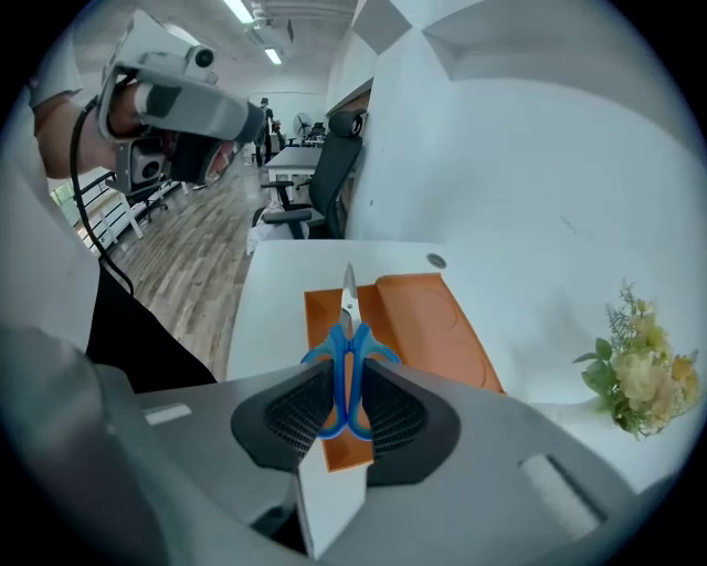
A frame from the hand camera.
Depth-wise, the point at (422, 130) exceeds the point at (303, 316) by 20.2cm.
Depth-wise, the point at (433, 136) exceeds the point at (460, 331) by 27.0cm.
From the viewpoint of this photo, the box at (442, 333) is 24.2cm away.
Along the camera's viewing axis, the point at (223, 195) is 220.3cm out.
